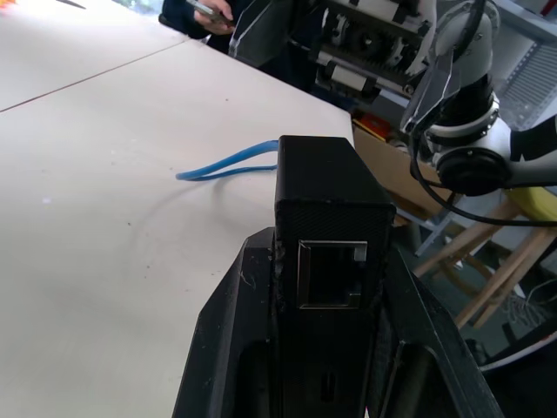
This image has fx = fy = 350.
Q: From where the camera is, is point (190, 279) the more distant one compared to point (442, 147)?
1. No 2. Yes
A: 1
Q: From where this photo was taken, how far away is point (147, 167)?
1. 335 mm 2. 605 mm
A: 1
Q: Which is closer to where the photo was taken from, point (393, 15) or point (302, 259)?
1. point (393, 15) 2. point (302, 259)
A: 2
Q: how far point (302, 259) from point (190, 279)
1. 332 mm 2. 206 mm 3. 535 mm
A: 2
